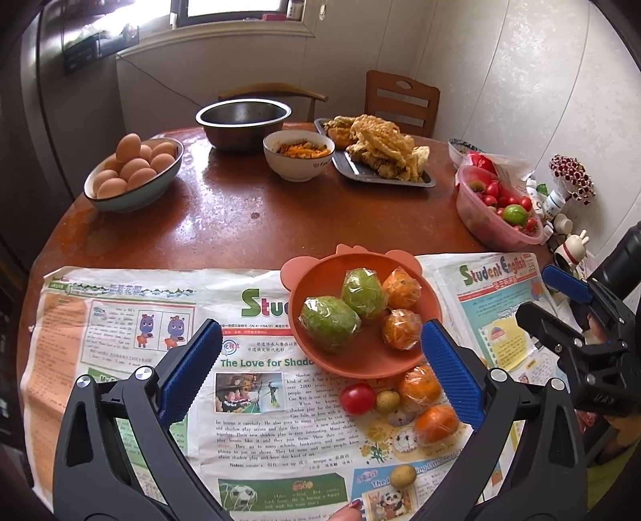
nearest to cam (the egg bowl at [132, 196]|the orange eared bowl at [361, 359]) - the orange eared bowl
the red tomato at [357, 398] depth - 0.17 m
depth at the point at [202, 269] - 0.24 m
the egg bowl at [132, 196] to the orange eared bowl at [361, 359] straight line - 0.34 m
real distance the red tomato at [357, 398] to the point at [323, 59] - 1.25 m
Euclidean distance the point at [420, 392] to the point at [126, 233] - 0.39 m
viewer distance to the point at [137, 210] - 0.29 m
